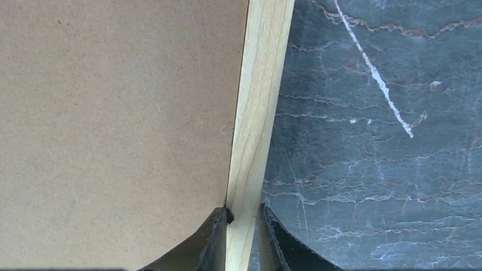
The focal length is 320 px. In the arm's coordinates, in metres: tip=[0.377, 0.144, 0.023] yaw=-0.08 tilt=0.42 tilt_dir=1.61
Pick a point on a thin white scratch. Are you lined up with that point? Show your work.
Thin white scratch: at (376, 75)
Spot straight below the gripper: (242, 209)
Offset right in the picture ≈ 0.055 m
Offset up in the picture ≈ 0.062 m
Picture right, in the arm's axes = (cos(yaw), sin(yaw)) = (cos(-0.08), sin(-0.08)) = (0.997, -0.080)
Picture up, in the arm's axes = (-sin(yaw), cos(yaw)) = (0.080, 0.997)
Move = offset right × picture right + offset up × picture up = 0.055 × (0.997, -0.080) + 0.062 × (0.080, 0.997) = (0.060, 0.057) m
Target = tip + move = (0.377, 0.144) + (0.060, 0.057) = (0.437, 0.201) m
Distance to move = √(0.060² + 0.057²) = 0.083 m
Lined up (within 0.02 m)? 0.083 ≥ 0.02, so no
